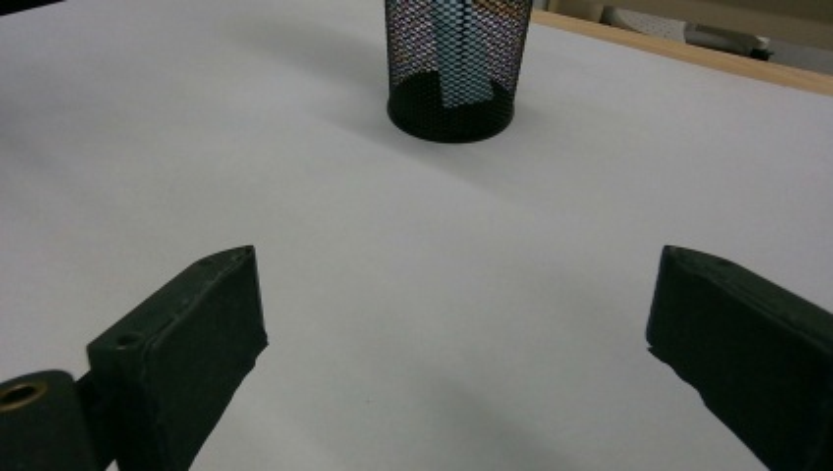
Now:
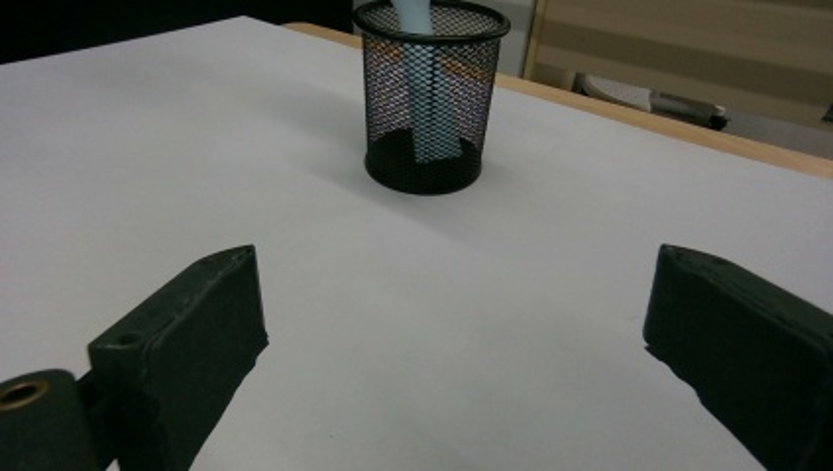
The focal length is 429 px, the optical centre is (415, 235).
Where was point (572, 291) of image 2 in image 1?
[617, 245]
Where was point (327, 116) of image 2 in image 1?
[344, 60]
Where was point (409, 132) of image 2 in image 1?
[436, 73]
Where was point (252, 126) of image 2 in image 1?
[265, 73]
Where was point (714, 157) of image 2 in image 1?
[772, 94]
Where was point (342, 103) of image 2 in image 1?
[360, 44]
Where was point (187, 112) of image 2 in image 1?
[196, 60]
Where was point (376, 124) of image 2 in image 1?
[399, 66]
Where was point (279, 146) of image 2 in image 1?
[296, 94]
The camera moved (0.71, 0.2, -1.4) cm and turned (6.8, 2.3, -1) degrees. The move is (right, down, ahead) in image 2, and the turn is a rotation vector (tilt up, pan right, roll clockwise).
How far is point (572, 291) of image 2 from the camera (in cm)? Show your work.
In image 1: (617, 245)
Lens distortion: small
With the camera's turn undone = (617, 245) rotated by (-6.8, -2.3, 1) degrees = (598, 299)
Shift in x = 598 - 572 = 26 px
Pixels from centre = 598 - 415 = 183 px
Depth = (focal length × move right - pixels from centre × move ahead) / shift = (429 × 0.71 - 183 × (-1.4)) / 26 = (304.59 - (-256.2)) / 26 = 560.79 / 26 = 21.6 cm
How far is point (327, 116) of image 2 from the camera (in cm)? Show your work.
In image 1: (344, 60)
Lens distortion: small
With the camera's turn undone = (344, 60) rotated by (-6.8, -2.3, 1) degrees = (332, 115)
Shift in x = 332 - 327 = 5 px, too small to triangulate
Estimated depth ≈ 36.2 cm
